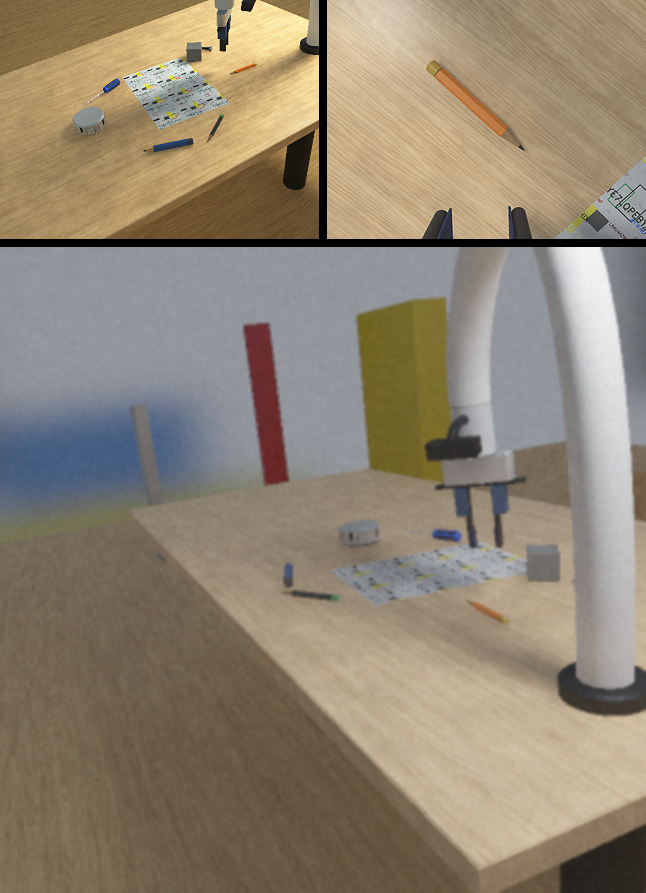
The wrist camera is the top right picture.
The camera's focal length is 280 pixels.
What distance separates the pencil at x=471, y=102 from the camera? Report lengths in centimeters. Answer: 20.7
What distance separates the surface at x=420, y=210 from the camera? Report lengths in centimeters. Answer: 23.1
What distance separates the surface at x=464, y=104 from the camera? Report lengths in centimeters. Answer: 21.7
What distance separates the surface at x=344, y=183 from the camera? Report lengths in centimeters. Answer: 23.5
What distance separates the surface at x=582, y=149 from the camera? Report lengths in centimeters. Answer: 21.2
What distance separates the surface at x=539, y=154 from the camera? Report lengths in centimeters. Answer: 21.6
